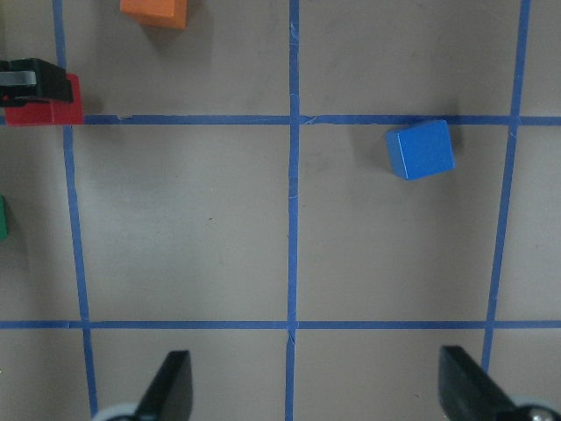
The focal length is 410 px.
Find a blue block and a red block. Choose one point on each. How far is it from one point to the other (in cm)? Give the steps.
Blue block: pixel (419, 148), depth ≈ 39.6 cm
Red block: pixel (51, 113), depth ≈ 38.7 cm
Offset in the image plane ≈ 35.5 cm
Depth offset = 39.6 − 38.7 = 0.9 cm
Straight-line distance = √(offset in the image plane² + depth offset²) = √(35.5² + 0.9²) = 35.5 cm
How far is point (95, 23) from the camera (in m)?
0.421
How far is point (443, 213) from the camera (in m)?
0.462
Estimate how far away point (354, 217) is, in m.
0.463
